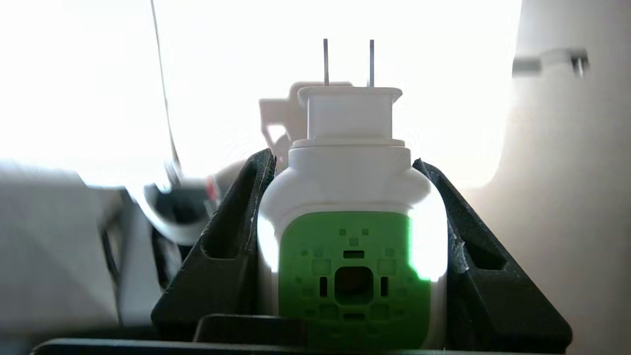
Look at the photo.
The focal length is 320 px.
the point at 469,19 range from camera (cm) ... 20.3
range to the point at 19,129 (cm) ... 22.3
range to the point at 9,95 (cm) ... 21.4
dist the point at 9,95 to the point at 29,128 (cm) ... 2.4
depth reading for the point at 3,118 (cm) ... 21.7
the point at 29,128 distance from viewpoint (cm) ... 22.4
